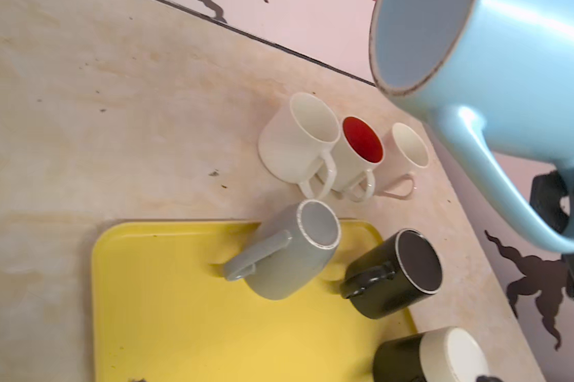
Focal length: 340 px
(1) Suppose both were swapped for identical balls at the same spots. Which ball would appear larger, the black mug located at 397,275 or the light blue mug located at 548,44?
Solution: the light blue mug
(2) In the OpenGL convention, where the camera looks down the negative z axis, which object has the more negative z value, the black mug located at 397,275 or the light blue mug located at 548,44?
Solution: the black mug
(3) Which way, left or right, should you tell someone standing behind the camera and facing the same way to turn so the light blue mug located at 548,44 is straight ahead?
Solution: right
